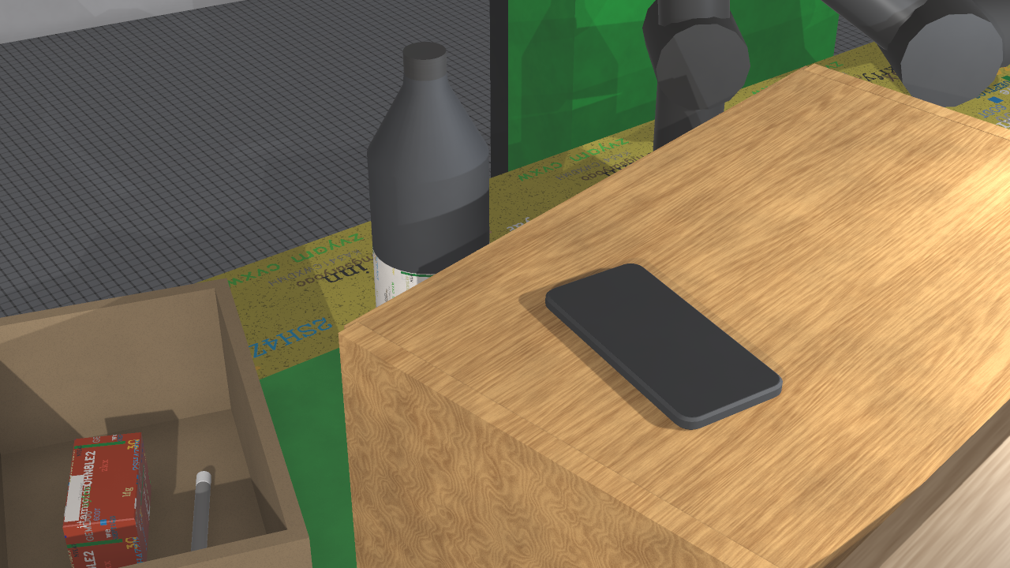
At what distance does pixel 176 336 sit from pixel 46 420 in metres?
0.119

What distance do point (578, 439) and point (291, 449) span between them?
1.412 feet

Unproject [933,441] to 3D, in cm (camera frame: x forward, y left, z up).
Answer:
(73.3, -22.1, -8.1)

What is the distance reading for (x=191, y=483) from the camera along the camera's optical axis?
1.072 metres

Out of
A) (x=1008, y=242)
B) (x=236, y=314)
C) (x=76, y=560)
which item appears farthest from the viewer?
(x=236, y=314)

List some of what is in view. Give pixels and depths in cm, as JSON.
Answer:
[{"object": "phone", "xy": [663, 345], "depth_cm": 78.9}]

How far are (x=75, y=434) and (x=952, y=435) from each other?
68.1cm

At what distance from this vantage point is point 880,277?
0.861m

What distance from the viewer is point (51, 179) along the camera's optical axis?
323.3cm

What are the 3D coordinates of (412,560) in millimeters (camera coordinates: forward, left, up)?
(861, 56, -167)

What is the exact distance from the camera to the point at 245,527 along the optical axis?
3.389 ft

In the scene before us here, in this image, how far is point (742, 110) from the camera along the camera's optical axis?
3.438 ft

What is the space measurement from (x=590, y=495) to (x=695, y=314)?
0.152 m

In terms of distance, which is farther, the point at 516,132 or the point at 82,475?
the point at 516,132

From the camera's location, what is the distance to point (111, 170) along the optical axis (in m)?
3.269

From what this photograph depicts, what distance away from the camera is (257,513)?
1.045m

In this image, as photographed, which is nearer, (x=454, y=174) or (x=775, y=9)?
(x=454, y=174)

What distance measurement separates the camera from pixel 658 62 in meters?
1.225
